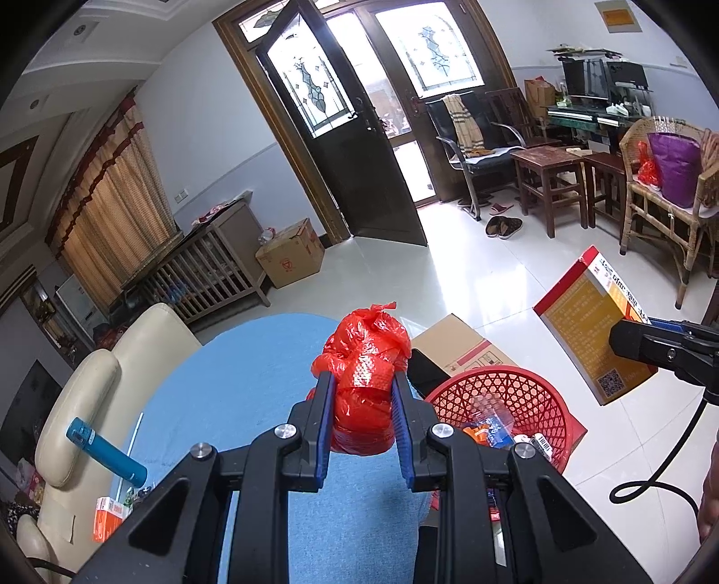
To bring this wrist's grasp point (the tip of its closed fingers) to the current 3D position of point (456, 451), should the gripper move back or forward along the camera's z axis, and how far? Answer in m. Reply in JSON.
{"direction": "back", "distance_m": 0.062}

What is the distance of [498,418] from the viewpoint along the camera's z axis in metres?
0.390

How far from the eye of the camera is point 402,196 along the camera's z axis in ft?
5.766

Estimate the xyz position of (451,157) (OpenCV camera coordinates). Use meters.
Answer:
(0.779, -1.278, 1.990)

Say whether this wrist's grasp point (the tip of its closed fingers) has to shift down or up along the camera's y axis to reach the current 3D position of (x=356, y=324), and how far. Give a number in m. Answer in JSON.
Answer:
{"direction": "up", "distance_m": 0.027}

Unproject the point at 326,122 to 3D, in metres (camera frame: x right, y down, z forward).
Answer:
(-0.248, -1.408, 1.733)

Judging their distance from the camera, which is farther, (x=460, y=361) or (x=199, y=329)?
(x=199, y=329)

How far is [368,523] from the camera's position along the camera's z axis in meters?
0.246

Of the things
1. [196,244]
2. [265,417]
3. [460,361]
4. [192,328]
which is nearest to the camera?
[265,417]

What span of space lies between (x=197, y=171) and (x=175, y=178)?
304 mm

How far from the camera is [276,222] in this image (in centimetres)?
252.2

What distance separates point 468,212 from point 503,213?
0.295m

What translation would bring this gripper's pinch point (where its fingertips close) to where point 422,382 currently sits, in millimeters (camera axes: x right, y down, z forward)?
(135, 126, 438)

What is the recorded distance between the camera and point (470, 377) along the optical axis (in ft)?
1.337

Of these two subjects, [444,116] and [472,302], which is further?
[444,116]

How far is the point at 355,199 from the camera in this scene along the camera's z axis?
2210 millimetres

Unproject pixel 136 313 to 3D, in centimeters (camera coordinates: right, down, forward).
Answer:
(-288.6, 6.9, 270.1)

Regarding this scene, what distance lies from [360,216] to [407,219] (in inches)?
22.97

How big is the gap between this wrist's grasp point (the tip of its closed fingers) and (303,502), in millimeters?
287

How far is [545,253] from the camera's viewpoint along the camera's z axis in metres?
1.320

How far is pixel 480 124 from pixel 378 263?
153.8cm

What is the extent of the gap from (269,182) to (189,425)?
2335 mm

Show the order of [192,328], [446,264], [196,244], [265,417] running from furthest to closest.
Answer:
[192,328] → [196,244] → [446,264] → [265,417]

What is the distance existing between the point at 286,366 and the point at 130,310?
361.8 cm

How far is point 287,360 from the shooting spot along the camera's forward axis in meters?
0.545

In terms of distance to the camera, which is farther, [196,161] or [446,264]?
[196,161]

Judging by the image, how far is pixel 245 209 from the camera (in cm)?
229.3
